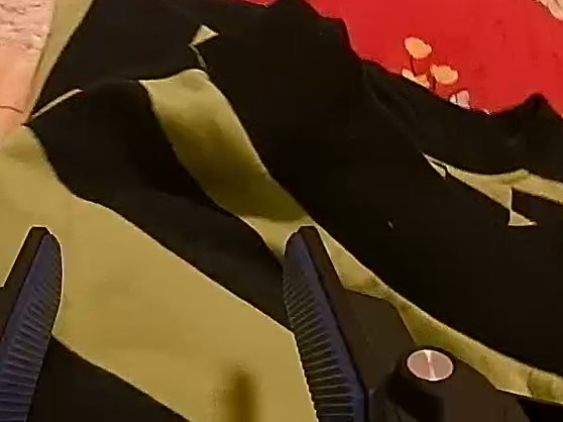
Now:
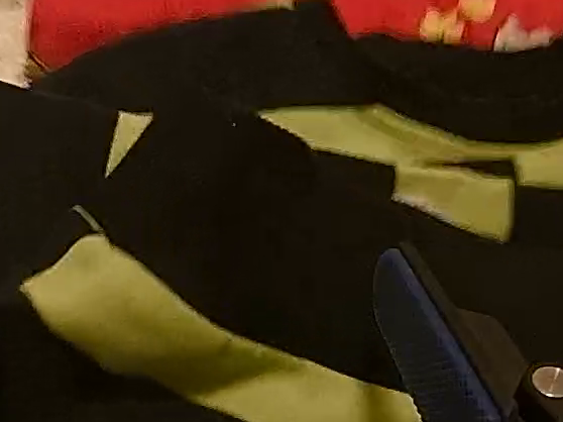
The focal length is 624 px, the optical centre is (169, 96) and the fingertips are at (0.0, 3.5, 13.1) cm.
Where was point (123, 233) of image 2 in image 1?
[207, 78]
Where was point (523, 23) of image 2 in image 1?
[474, 98]
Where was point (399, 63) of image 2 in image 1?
[381, 82]
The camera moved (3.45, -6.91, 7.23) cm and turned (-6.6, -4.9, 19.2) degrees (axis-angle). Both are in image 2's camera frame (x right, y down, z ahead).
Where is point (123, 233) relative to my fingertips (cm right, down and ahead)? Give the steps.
Same point in image 1: (207, 78)
Lens distortion: small
With the camera's turn undone = (207, 78) rotated by (6.6, 4.9, -19.2) degrees = (240, -14)
Disparity in y = -14 − 233 = -247 px
Pixels from centre = -14 − 96 = -110 px
Depth = (focal length × move down − pixels from centre × move ahead) ÷ disparity = (624 × (-6.91) − (-110) × 7.23) ÷ (-247) = (-4311.84 − (-795.3)) ÷ (-247) = -3516.54 ÷ (-247) = 14.2 cm
Right of the camera = (x − centre x) × depth ÷ focal length = (123 − 169) × 14.2 ÷ 624 = -1.0 cm
Down from the camera = (y − centre y) × depth ÷ focal length = (233 − 96) × 14.2 ÷ 624 = 3.1 cm
From the fingertips = (right, down, depth) − fingertips = (-1.0, 3.1, 14.2) − (0.0, 3.5, 13.1) = (-1.0, -0.4, 1.1) cm
Between the fingers? maybe
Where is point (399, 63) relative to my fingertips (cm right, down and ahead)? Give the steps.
Same point in image 1: (381, 82)
Lens distortion: significant, but it mostly cancels in the depth
With the camera's turn undone = (381, 82) rotated by (6.6, 4.9, -19.2) degrees = (416, -73)
Disparity in y = -73 − 63 = -136 px
Pixels from centre = -73 − 96 = -169 px
Depth = (focal length × move down − pixels from centre × move ahead) ÷ disparity = (624 × (-6.91) − (-169) × 7.23) ÷ (-136) = (-4311.84 − (-1221.87)) ÷ (-136) = -3089.97 ÷ (-136) = 22.7 cm
Right of the camera ≈ 8.8 cm
Down from the camera ≈ -1.3 cm
From the fingertips = (right, down, depth) − fingertips = (8.8, -1.3, 22.7) − (0.0, 3.5, 13.1) = (8.8, -4.8, 9.6) cm
Between the fingers? no
